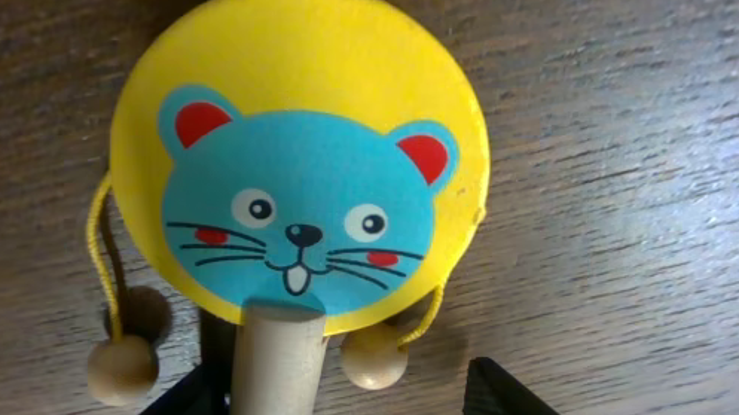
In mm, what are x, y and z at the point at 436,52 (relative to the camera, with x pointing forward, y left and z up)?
(57, -8, 18)

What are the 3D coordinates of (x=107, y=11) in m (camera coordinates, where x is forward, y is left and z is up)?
(0.062, 0.034, 0.026)

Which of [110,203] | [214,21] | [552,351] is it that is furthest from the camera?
[552,351]

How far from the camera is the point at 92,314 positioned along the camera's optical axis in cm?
8.7

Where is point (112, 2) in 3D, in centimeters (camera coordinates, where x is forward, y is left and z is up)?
(6.1, 3.3, 2.7)

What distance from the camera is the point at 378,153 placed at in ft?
0.200

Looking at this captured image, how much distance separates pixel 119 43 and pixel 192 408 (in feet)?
0.180

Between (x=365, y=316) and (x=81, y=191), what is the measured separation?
1.92 inches

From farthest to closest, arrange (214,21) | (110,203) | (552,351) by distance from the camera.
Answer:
1. (552,351)
2. (110,203)
3. (214,21)

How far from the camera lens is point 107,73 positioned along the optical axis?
0.065 m

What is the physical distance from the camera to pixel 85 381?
0.313ft

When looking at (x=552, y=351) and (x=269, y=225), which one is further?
(x=552, y=351)

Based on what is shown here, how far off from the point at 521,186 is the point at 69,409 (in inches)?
4.03

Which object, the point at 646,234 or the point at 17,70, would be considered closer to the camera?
the point at 17,70

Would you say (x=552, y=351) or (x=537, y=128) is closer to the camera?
(x=537, y=128)

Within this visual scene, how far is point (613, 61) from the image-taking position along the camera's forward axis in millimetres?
71

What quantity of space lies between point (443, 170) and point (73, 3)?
0.172 feet

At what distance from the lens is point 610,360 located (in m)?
0.104

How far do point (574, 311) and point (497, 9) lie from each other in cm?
6.0

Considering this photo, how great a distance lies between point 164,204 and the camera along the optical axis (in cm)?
6.3

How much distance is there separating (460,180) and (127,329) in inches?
2.67

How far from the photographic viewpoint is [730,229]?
89mm

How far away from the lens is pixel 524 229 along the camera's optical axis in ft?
0.279
